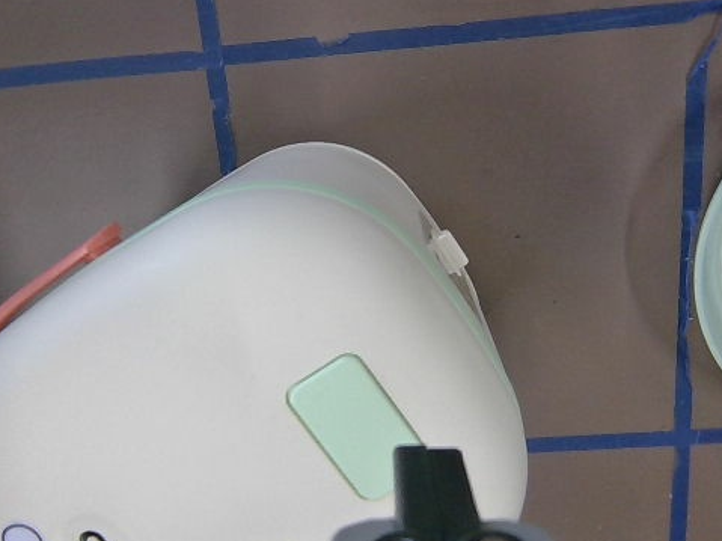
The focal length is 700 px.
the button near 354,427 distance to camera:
8.2 inches
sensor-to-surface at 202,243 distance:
8.1 inches
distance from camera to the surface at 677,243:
14.6 inches
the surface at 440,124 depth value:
14.1 inches
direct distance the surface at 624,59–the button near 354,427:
9.6 inches
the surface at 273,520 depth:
8.6 inches
